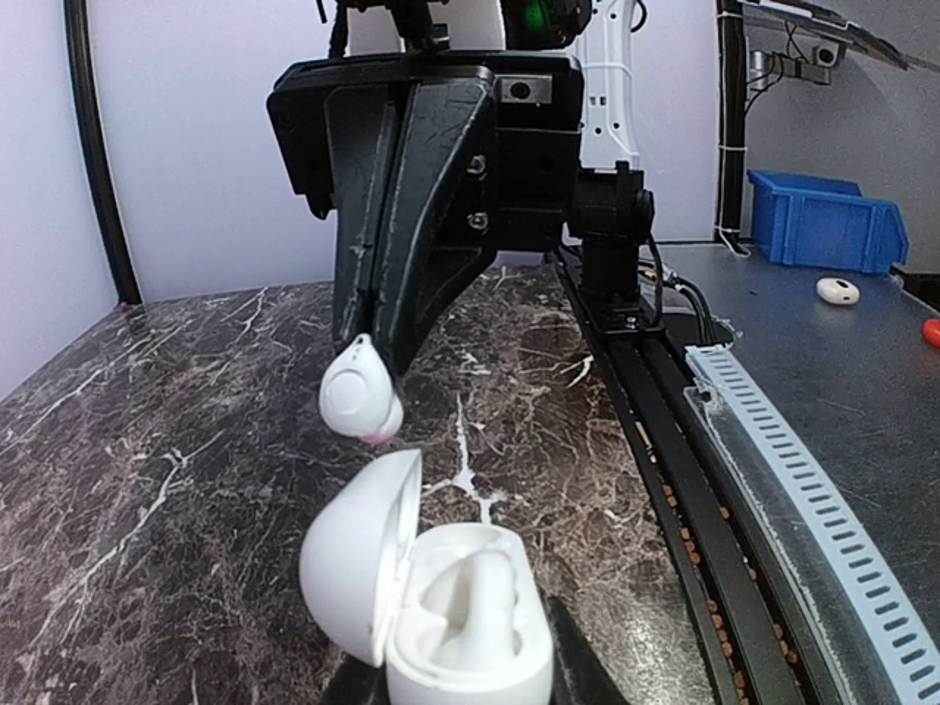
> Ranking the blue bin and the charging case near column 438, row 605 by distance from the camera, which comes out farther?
The blue bin.
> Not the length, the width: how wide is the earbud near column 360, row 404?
1.6 cm.
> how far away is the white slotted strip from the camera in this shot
19.7 cm.
